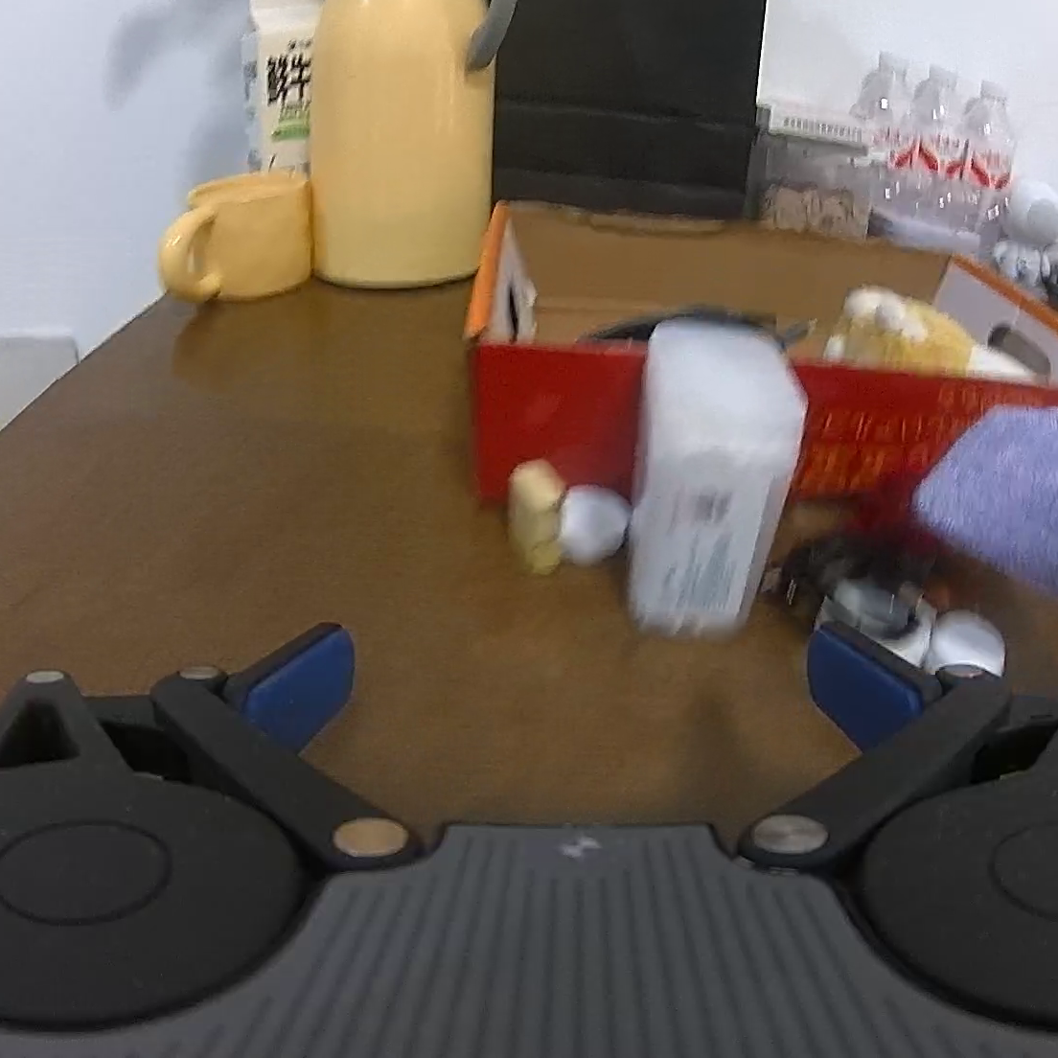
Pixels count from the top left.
[request] Distance from camera: which is greater, the white translucent container or the small cream block? Tell me briefly.
[reply] the small cream block
[request] Quick question, how long is the white translucent container? Answer in a sentence.
[reply] I'd put the white translucent container at 4.1 inches.
[request] will need to grip the white translucent container, how wide is it
Tell me briefly.
[reply] Approximately 1.7 inches.
[request] Find the depth of the silvery ball. Answer in a sentence.
[reply] It's roughly 10.2 inches from the lens.
[request] how far apart the small cream block at (537, 517) and the white translucent container at (712, 484)
Answer in a sentence.
[reply] My estimate is 2.7 inches.
